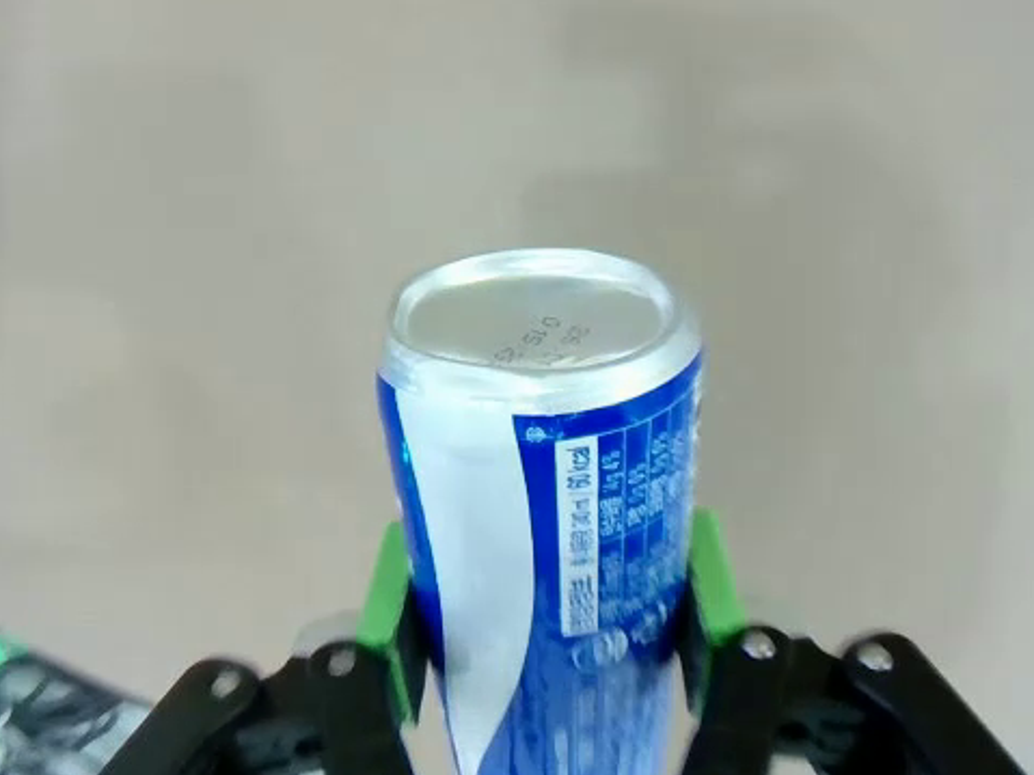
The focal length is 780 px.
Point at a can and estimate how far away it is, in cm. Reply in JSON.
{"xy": [540, 372], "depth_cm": 9.3}
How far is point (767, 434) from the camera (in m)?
0.240
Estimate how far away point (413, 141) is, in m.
0.227
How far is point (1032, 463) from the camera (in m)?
0.231
